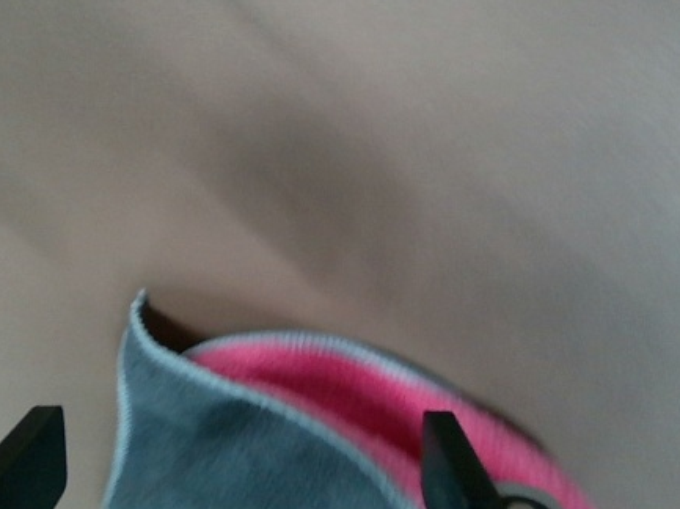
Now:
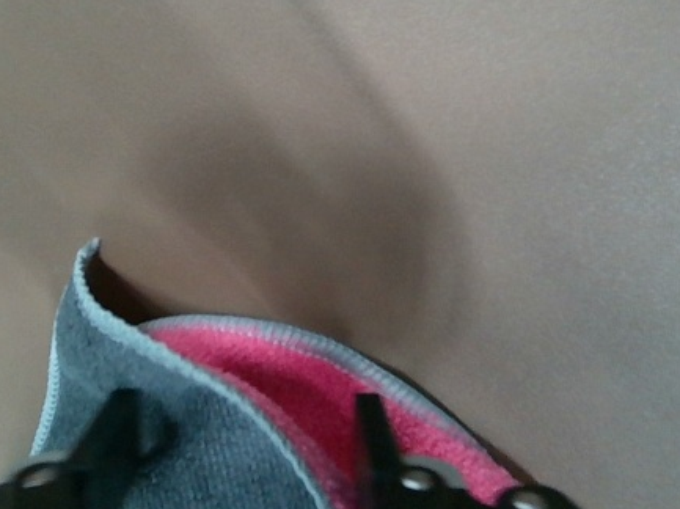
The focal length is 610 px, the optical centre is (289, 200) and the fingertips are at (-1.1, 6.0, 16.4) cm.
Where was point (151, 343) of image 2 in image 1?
[198, 368]
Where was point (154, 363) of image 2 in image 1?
[202, 385]
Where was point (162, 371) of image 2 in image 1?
[209, 390]
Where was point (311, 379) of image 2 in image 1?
[326, 372]
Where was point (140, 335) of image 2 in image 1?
[189, 363]
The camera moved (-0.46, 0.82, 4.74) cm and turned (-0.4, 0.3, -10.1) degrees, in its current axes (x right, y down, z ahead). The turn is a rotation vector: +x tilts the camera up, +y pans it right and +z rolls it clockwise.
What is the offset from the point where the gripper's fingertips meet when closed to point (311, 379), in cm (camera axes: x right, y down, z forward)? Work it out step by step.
In image 1: (326, 372)
Lens distortion: small
Without the rotation = (326, 372) rotated by (0.4, -0.3, 10.1) degrees = (292, 371)
Disparity in x = 292 - 311 = -19 px
Pixels from centre = 292 - 289 = 3 px
Depth = (focal length * move right - pixels from centre * move ahead) / disparity = (610 * (-0.46) - 3 * 4.74) / (-19) = (-280.6 - 14.22) / (-19) = -294.82 / (-19) = 15.5 cm
Right of the camera = (x - centre x) * depth / focal length = (311 - 289) * 15.5 / 610 = 0.6 cm
Down from the camera = (y - centre y) * depth / focal length = (379 - 200) * 15.5 / 610 = 4.5 cm
Offset = (right, down, depth) - fingertips = (0.6, 4.5, 15.5) - (-1.1, 6.0, 16.4) = (1.7, -1.5, -0.9) cm
Would the fingertips close on that exact spot? maybe
